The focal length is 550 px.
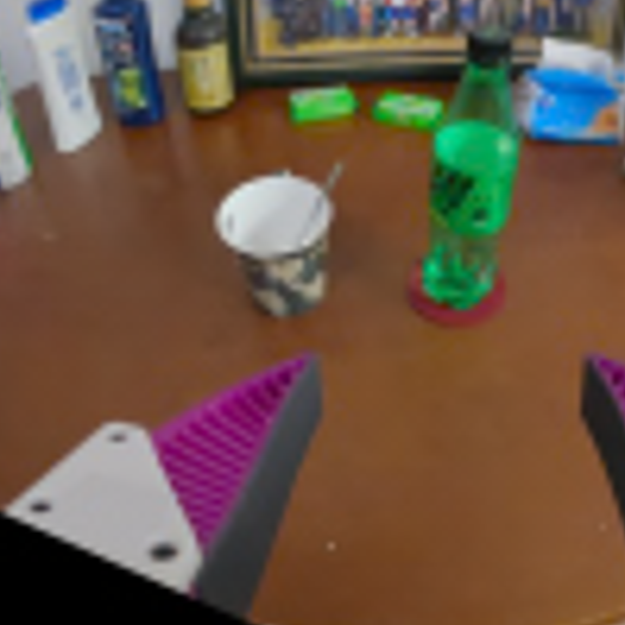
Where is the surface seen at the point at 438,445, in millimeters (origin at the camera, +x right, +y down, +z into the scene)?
(89, 104, 406)

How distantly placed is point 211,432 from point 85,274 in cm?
47.4

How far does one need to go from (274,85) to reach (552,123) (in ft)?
1.29

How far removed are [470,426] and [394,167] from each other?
13.05 inches

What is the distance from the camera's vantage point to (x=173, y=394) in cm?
45.5

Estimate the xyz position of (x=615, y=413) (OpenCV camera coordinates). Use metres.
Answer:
(0.069, 0.028, 0.117)

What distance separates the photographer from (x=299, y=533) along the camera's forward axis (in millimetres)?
375

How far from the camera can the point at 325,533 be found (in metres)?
0.37

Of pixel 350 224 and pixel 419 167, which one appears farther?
pixel 419 167

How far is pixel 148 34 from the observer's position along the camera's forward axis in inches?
24.33

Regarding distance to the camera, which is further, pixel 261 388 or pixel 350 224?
pixel 350 224

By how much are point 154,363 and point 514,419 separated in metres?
0.30

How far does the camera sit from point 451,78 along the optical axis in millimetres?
731

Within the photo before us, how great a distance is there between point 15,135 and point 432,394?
57.8 centimetres

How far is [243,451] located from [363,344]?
0.35m

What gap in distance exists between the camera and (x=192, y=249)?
55.9 centimetres

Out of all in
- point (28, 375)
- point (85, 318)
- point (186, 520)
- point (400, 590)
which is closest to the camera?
point (186, 520)

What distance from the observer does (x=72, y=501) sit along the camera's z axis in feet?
0.30

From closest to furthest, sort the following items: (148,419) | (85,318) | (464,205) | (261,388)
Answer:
(261,388)
(464,205)
(148,419)
(85,318)

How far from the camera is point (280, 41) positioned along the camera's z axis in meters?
0.71

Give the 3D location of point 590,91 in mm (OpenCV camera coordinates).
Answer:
(339, -264, 577)

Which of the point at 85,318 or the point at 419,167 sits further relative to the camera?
the point at 419,167

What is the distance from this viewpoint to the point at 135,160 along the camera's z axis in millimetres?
661
